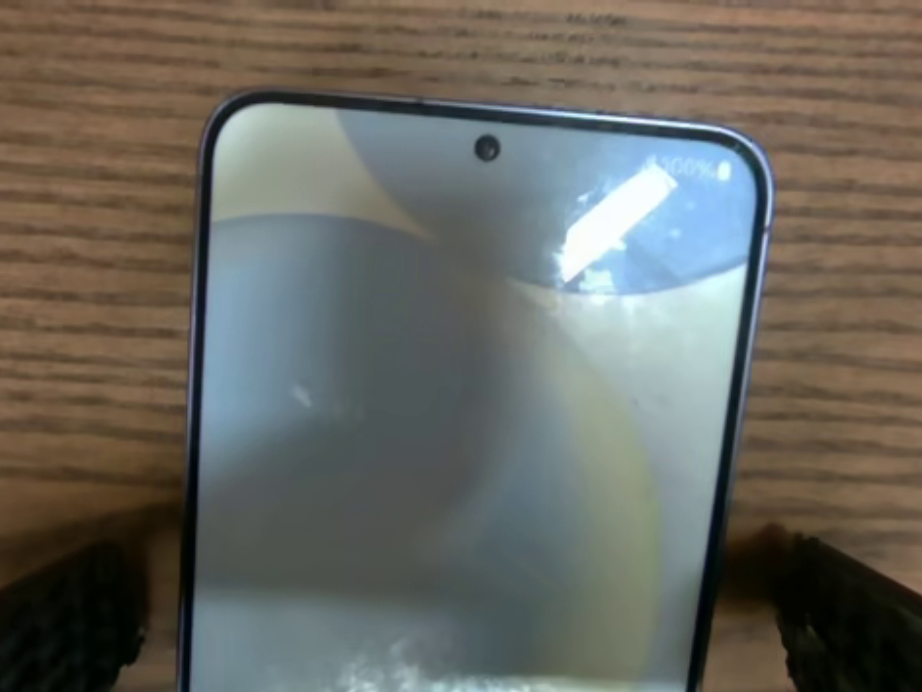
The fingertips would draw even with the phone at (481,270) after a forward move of 0.5 inches.
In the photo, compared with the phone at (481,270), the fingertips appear lower.
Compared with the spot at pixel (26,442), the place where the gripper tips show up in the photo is lower.
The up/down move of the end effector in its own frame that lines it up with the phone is 1.7 inches up.
